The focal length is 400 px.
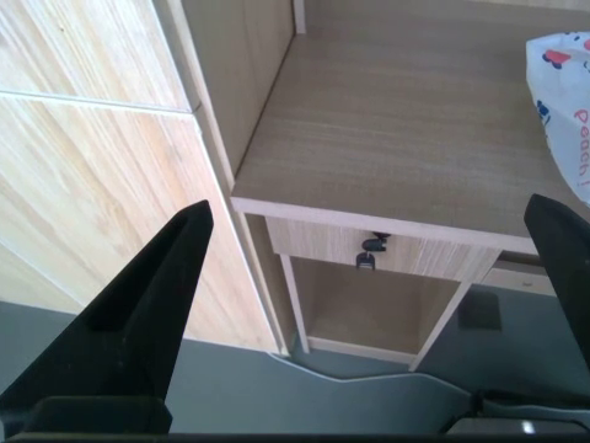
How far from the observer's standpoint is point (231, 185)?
18.73 inches

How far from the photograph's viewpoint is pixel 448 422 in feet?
3.07

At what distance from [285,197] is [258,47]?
0.621 ft

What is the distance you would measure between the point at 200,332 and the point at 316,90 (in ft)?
2.29

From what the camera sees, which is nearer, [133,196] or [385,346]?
[133,196]

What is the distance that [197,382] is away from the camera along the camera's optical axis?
1.04 m

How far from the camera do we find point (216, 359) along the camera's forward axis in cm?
107.0

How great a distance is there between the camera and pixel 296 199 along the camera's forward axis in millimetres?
451

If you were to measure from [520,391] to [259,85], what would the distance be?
38.05 inches

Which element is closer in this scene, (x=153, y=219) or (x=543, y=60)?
(x=543, y=60)

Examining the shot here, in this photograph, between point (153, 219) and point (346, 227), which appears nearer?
point (346, 227)

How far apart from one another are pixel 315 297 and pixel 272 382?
24.7 centimetres

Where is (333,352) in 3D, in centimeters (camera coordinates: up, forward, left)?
(-35.0, 105.5, -10.3)

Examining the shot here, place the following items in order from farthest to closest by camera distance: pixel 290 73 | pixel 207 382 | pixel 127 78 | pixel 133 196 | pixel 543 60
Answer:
pixel 207 382 → pixel 290 73 → pixel 133 196 → pixel 543 60 → pixel 127 78

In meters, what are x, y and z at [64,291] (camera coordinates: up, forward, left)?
(-0.163, 0.970, 0.535)

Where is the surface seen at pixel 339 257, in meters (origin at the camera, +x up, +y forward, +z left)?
(-0.050, 0.543, -0.061)

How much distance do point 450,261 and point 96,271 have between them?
64.7 cm

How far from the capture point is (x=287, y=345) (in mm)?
992

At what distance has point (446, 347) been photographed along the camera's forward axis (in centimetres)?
103.4

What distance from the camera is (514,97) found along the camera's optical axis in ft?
1.73

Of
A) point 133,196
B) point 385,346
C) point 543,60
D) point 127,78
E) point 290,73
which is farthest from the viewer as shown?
point 385,346

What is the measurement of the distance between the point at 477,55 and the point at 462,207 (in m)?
0.29

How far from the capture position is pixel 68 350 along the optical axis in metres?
0.08
